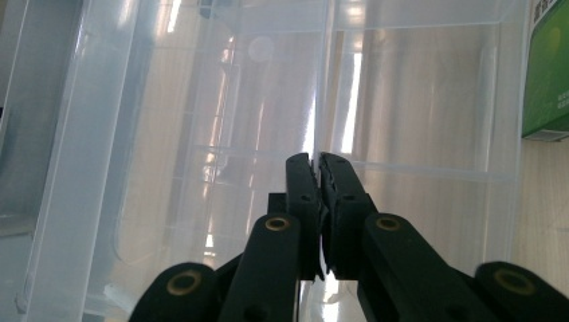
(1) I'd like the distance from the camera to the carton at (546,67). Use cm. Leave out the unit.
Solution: 20.7
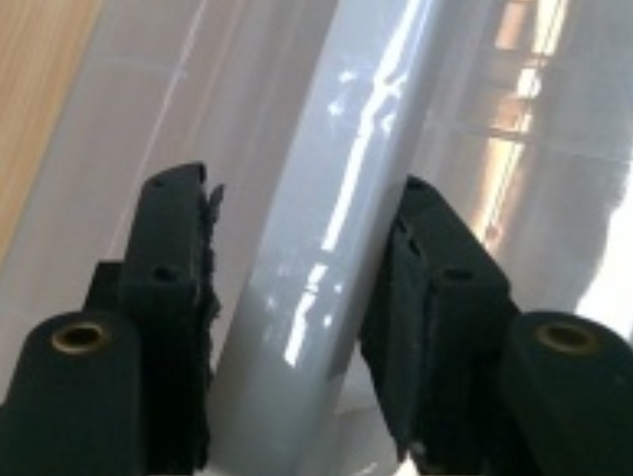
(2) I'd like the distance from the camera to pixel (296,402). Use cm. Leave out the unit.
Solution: 9.0
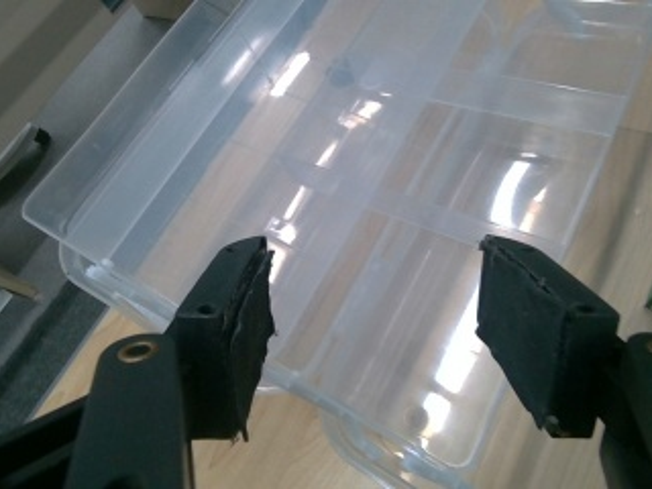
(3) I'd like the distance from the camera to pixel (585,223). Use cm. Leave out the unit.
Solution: 32.4
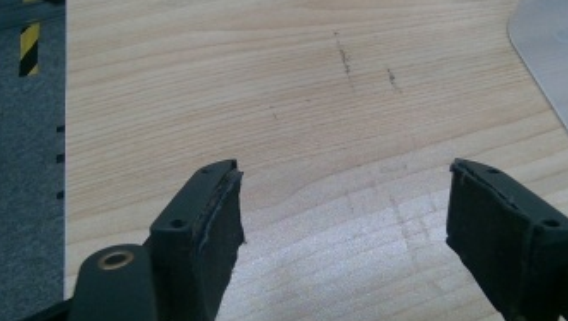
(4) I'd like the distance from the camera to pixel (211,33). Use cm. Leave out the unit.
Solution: 21.5
